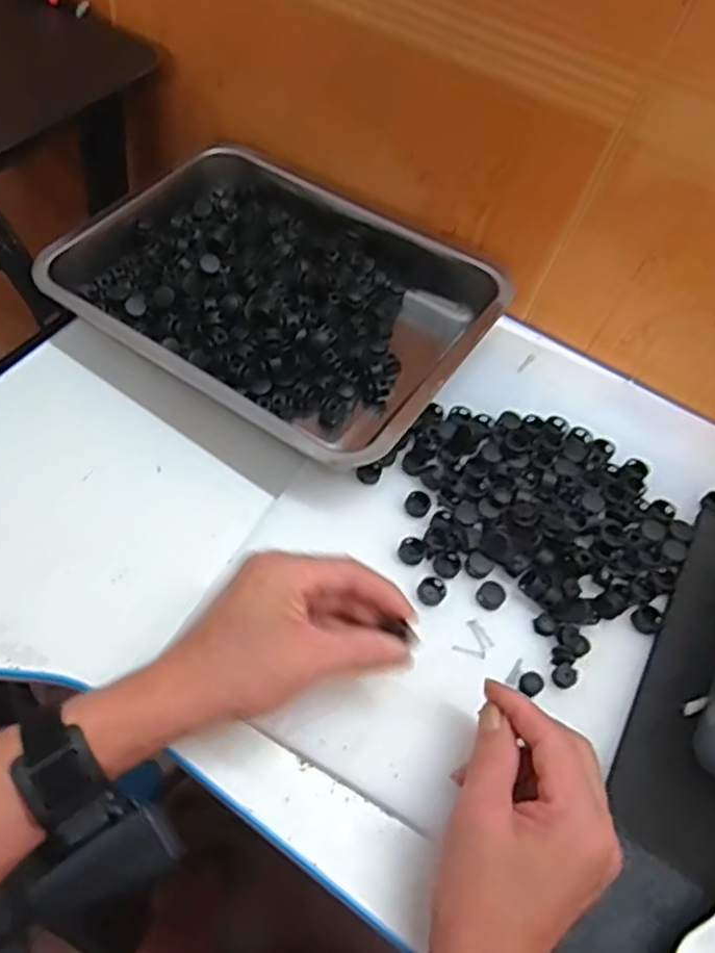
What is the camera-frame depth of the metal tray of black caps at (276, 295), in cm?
57.4
